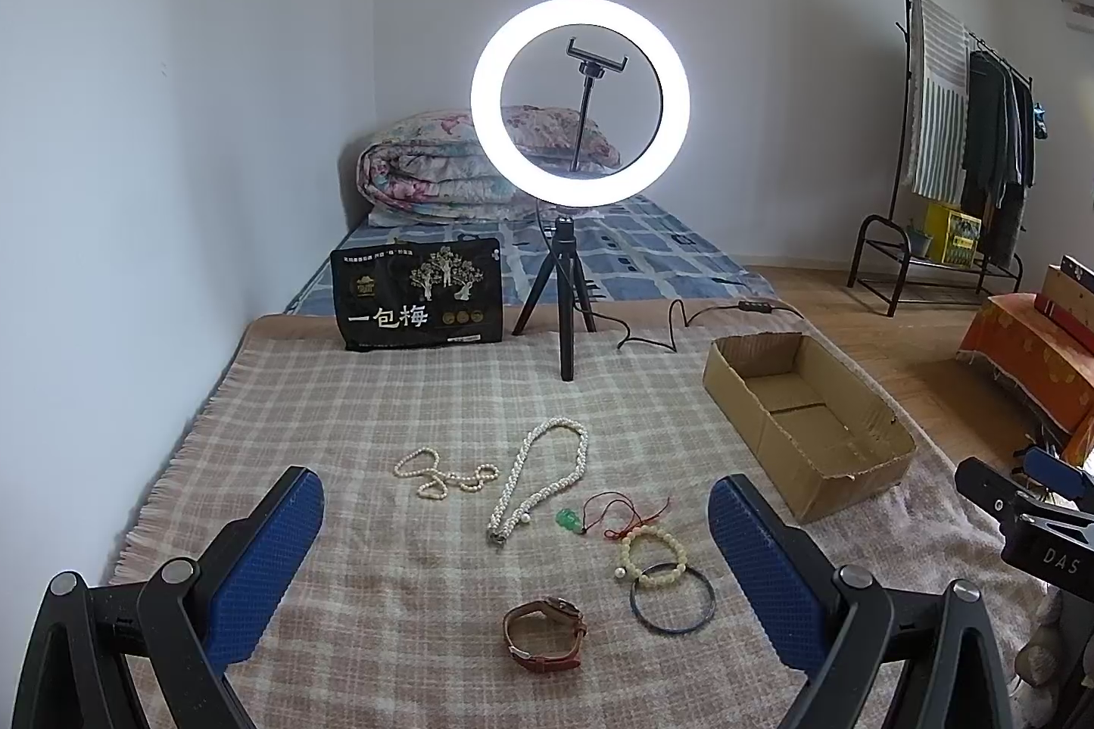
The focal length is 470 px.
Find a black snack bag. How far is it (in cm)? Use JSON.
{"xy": [397, 296], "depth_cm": 62.3}
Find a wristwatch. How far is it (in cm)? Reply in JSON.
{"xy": [557, 610], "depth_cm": 29.6}
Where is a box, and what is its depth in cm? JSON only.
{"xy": [827, 439], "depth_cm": 45.1}
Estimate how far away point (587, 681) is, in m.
0.257
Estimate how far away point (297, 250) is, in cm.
88.9
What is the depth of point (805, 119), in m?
1.607
